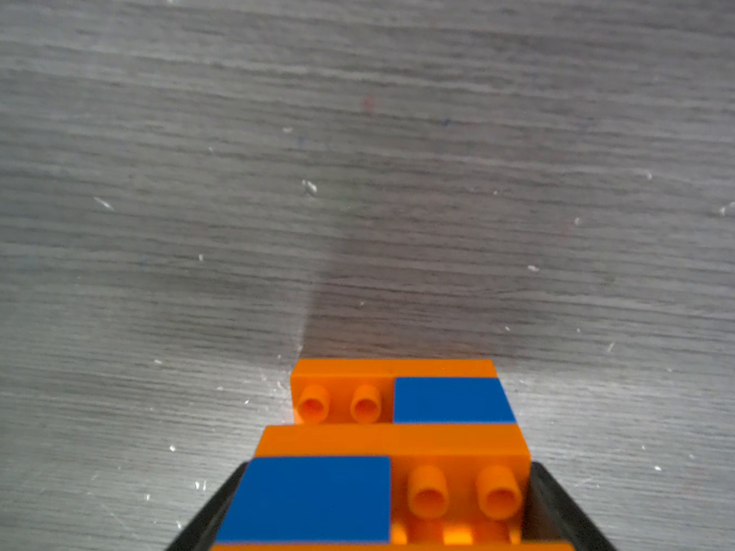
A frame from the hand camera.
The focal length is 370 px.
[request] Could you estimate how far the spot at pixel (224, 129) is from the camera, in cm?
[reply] Depth: 10.4 centimetres.
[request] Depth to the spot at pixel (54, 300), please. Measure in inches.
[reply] It's roughly 5.1 inches from the lens.
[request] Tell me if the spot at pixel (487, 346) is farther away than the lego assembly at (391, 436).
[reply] yes
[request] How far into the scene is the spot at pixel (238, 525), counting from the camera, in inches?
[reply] It's about 2.6 inches away.
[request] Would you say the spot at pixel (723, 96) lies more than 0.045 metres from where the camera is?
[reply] yes
